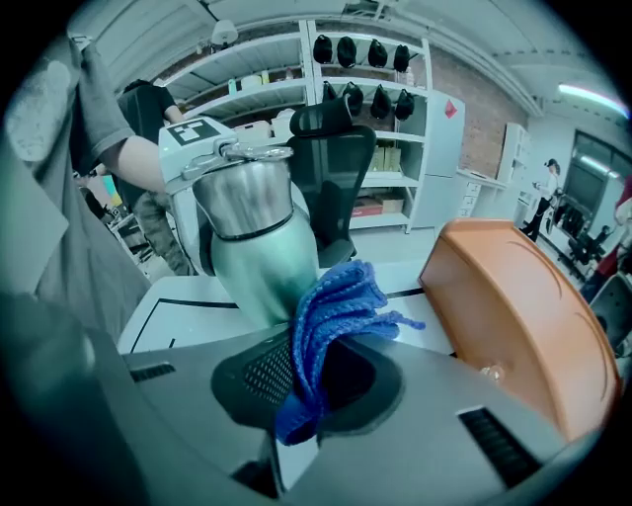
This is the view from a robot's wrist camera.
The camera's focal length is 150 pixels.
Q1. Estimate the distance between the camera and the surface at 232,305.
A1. About 15.7 cm

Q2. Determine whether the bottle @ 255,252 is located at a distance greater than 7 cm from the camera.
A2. Yes

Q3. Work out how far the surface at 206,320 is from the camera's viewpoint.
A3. About 14.2 cm

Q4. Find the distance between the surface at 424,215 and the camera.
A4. About 150.7 cm

